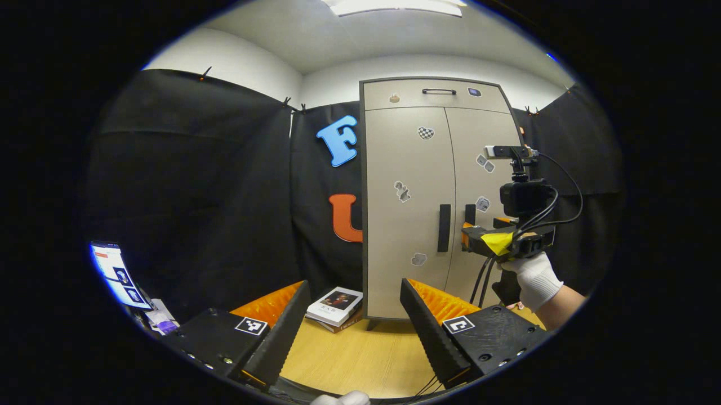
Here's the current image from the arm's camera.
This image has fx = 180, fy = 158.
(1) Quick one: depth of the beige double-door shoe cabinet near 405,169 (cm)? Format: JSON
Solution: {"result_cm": 46.9}
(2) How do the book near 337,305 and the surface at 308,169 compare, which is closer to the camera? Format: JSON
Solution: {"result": "book near 337,305"}
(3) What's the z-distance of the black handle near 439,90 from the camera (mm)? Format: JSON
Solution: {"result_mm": 425}
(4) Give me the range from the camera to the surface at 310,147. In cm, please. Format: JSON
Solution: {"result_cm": 106.5}
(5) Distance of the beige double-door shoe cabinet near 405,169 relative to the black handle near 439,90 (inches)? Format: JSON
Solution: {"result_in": 13.3}
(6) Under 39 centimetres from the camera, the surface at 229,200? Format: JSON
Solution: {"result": false}
